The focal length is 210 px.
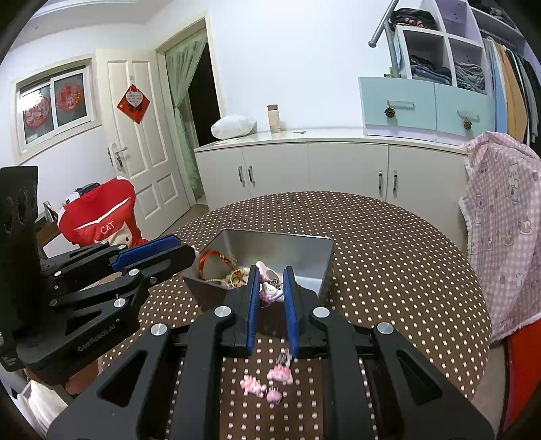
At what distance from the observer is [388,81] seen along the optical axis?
0.66 metres

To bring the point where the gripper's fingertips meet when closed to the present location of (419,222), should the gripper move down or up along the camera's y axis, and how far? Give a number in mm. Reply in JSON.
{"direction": "up", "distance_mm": 34}

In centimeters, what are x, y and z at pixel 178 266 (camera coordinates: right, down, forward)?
(-6.1, 3.1, 12.9)

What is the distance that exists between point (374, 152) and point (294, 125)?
719 millimetres

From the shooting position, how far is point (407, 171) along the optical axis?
2.455 ft

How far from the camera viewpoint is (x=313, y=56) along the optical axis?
1015 millimetres

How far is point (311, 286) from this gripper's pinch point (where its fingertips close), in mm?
128

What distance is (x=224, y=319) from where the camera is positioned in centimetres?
7.2

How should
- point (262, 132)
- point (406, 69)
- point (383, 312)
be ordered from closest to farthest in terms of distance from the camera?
point (383, 312), point (406, 69), point (262, 132)

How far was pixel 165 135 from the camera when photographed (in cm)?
188.7

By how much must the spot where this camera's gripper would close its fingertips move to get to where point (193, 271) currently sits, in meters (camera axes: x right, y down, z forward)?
(-0.085, 0.020, 0.086)

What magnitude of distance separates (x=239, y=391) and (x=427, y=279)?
250 mm

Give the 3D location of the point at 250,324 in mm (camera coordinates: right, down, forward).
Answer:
(-8, 40, 74)

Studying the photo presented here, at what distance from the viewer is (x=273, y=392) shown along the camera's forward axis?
0.13 m

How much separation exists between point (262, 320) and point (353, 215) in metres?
0.27

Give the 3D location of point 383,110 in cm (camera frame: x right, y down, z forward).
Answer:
(51.4, -49.8, 75.0)

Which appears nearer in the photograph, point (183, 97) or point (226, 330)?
point (226, 330)

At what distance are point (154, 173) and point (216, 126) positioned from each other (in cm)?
91.2

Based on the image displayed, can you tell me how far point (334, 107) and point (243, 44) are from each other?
0.86m

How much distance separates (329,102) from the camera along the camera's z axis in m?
1.15

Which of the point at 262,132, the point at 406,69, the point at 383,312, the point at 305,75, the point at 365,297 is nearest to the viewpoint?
the point at 383,312

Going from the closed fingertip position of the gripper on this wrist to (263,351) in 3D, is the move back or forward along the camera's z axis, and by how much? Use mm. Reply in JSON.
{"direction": "forward", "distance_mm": 46}

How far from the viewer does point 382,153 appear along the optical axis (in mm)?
772

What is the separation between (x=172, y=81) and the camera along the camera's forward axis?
69.01 inches

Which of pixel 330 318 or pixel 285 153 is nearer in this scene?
pixel 330 318

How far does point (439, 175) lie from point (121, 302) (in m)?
1.04

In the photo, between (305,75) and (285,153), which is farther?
(305,75)
